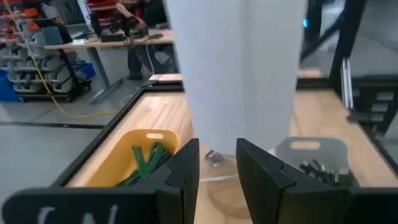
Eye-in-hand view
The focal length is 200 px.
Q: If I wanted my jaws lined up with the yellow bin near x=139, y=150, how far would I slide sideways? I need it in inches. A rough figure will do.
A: 6 in left
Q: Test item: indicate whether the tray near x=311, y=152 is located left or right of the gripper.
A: right
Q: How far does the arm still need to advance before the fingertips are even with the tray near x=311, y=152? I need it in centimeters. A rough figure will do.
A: 28 cm
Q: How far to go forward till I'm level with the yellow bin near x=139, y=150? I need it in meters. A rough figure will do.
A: 0.34 m
